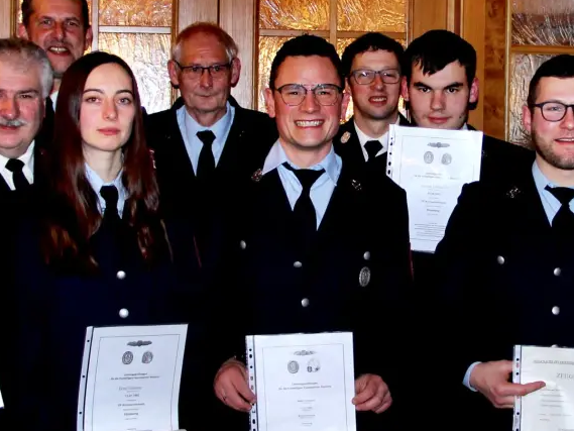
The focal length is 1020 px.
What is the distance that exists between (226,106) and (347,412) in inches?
58.0

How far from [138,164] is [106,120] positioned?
0.44 feet

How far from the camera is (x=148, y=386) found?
2.39m

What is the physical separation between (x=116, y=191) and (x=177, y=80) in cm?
117

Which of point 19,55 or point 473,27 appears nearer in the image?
point 19,55

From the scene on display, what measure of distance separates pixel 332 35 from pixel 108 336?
286 cm

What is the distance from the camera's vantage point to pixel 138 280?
2459 mm

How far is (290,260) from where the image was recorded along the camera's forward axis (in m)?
2.67

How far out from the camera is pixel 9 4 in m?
4.80

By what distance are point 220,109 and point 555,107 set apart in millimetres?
1425

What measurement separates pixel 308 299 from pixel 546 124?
755mm

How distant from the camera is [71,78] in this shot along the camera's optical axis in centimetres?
255

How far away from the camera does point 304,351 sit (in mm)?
2506

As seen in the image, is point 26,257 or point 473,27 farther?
point 473,27

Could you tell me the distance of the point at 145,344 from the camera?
93.1 inches

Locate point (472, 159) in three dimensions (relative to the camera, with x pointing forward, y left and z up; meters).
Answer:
(3.01, -0.55, 0.16)

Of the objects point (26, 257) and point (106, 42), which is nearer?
point (26, 257)

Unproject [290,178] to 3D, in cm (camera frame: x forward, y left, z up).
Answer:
(276, -1, 10)

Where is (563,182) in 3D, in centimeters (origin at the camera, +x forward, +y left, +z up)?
(256, -70, 8)

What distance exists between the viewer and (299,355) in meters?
2.51

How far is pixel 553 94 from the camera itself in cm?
250
